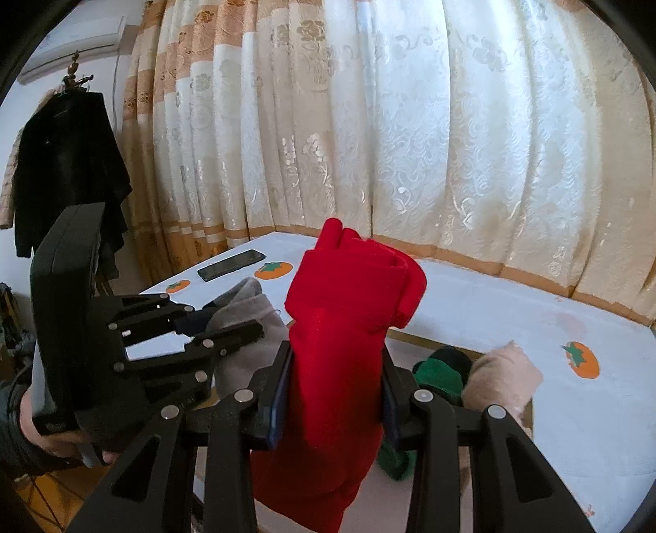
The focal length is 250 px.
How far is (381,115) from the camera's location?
417 millimetres

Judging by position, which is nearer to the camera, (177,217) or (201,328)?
(201,328)

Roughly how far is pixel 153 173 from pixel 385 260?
1468 mm

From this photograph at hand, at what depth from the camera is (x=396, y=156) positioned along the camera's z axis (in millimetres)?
455

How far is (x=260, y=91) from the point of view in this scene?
0.52m

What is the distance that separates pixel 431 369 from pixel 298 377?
0.17m

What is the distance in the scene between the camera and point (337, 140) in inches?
19.70

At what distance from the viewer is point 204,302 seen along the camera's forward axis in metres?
0.42

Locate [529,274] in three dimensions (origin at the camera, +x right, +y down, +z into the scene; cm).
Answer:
(41.2, -1.4, 40.6)

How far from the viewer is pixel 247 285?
7.76 inches

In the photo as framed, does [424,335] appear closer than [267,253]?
Yes

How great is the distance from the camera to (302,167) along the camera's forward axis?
0.59m

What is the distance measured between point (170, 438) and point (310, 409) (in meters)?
0.05

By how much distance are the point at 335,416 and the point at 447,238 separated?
1.632 ft

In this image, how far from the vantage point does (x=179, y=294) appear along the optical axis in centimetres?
44.8

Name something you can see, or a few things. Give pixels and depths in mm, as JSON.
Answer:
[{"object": "bench", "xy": [513, 312], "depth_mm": 347}, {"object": "red garment", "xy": [349, 308], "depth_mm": 102}]

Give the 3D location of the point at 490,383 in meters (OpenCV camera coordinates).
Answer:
(0.131, 0.085, 0.165)
